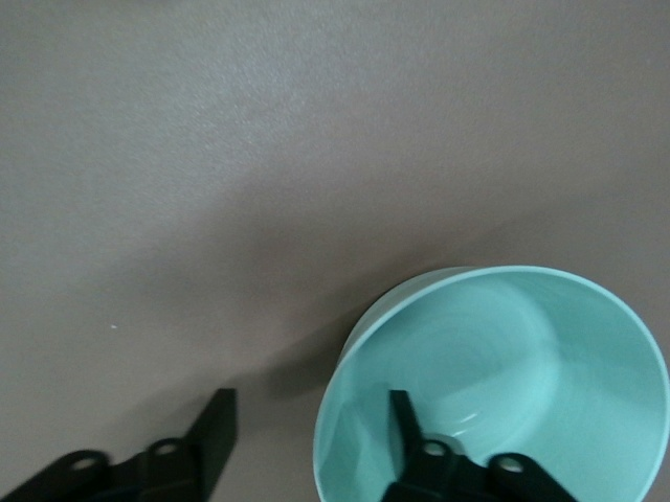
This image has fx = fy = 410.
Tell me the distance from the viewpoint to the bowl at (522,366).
17.1 cm
